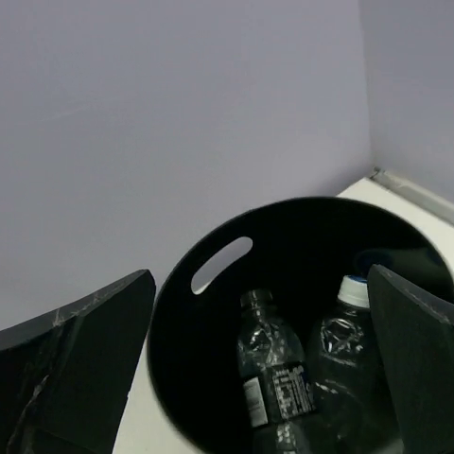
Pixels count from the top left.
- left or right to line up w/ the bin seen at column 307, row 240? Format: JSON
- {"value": "right"}
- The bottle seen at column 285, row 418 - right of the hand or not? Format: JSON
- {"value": true}
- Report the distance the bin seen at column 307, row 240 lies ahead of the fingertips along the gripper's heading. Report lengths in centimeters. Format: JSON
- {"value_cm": 11.6}
